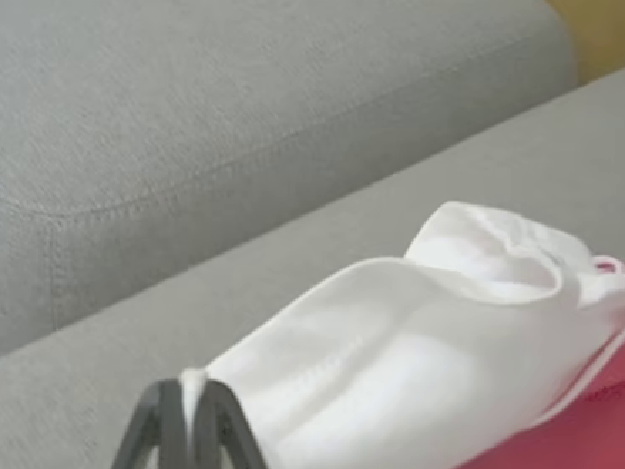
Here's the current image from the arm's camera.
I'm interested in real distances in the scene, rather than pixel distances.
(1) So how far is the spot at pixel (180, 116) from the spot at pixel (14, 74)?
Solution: about 0.133 m
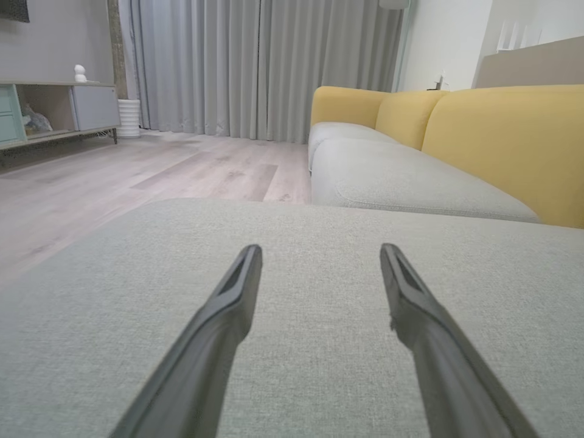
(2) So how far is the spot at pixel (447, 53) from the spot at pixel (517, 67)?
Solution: about 0.890 m
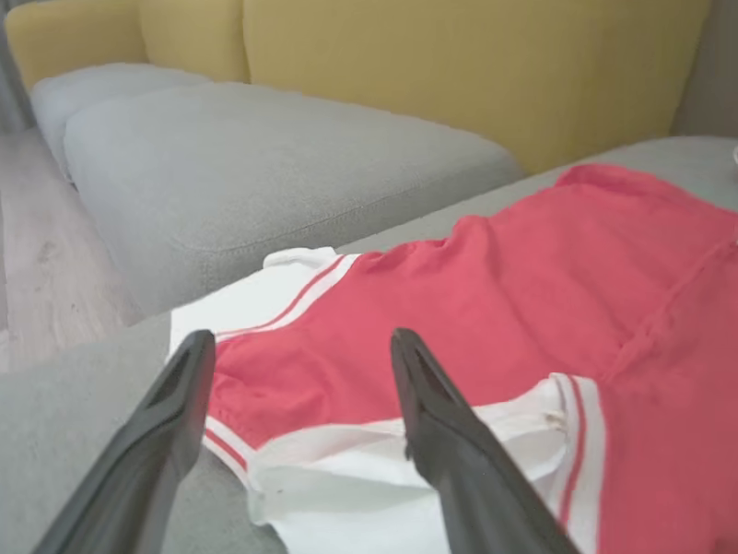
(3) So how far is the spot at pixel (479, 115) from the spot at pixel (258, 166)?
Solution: about 0.413 m
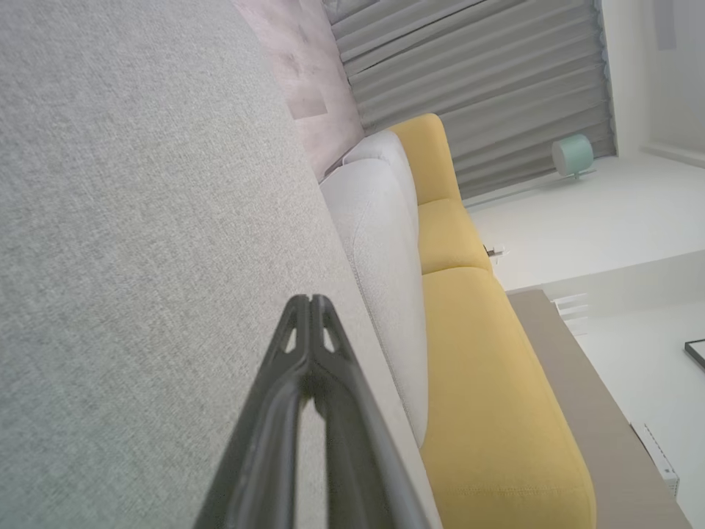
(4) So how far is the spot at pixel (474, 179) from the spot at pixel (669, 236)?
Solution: about 1.873 m
